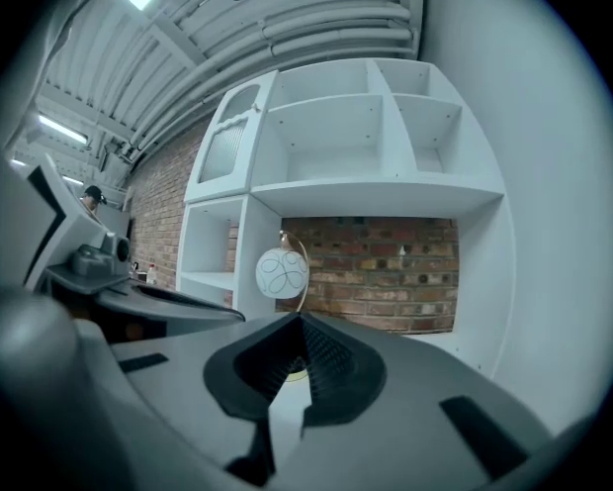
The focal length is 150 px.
camera range to the brick wall at 384,258: 54 centimeters
3D distance between the brick wall at 384,258 and the surface at 251,194: 51 centimeters
range to the surface at 422,269: 49 centimeters
real distance the surface at 305,298 to the surface at 422,269: 48 centimeters
farther target (the surface at 251,194, the surface at 225,310): The surface at 251,194
Euclidean distance the surface at 225,310 to the surface at 243,121: 60 centimeters
camera-nearest of the surface at 243,121 and the surface at 395,126: The surface at 395,126
camera range to the surface at 198,315: 8 centimeters
